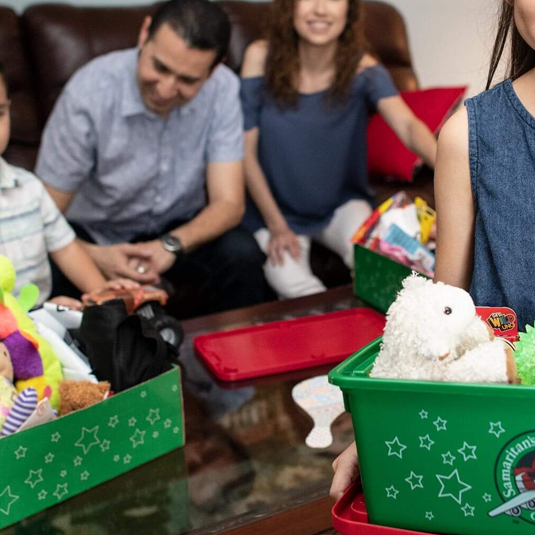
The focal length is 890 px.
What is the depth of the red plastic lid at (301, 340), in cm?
167.9
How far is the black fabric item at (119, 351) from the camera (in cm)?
131.9
